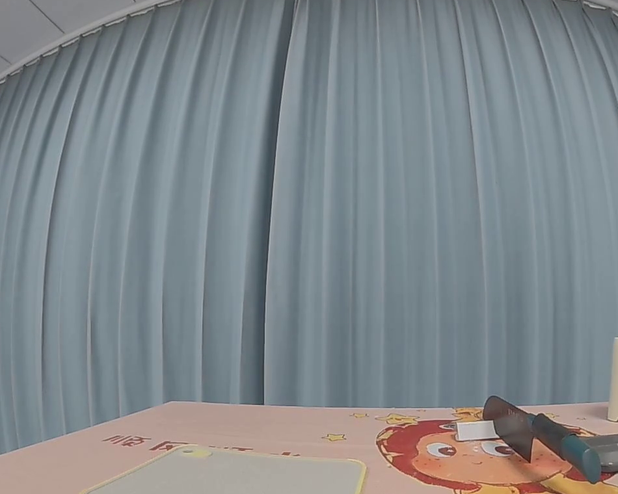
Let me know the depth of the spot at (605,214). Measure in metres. Approximately 1.15 m
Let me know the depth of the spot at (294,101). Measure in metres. Approximately 1.48 m
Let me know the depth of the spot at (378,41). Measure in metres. Approximately 1.53 m
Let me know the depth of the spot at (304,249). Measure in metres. Approximately 1.33 m
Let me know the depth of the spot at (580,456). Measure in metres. Approximately 0.20 m
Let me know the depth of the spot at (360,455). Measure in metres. Approximately 0.37 m
